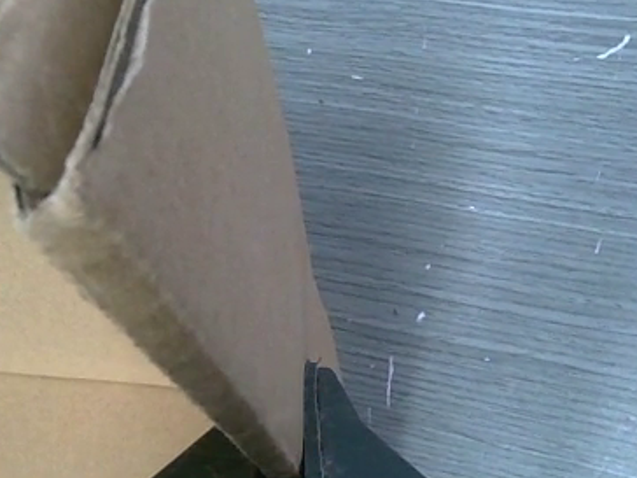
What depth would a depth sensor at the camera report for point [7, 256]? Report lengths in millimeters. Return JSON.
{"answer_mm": 168}

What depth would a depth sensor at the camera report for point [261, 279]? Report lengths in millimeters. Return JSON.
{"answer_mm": 101}

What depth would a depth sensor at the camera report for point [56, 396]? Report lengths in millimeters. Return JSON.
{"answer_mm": 228}

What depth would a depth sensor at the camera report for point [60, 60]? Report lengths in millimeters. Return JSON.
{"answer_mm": 61}

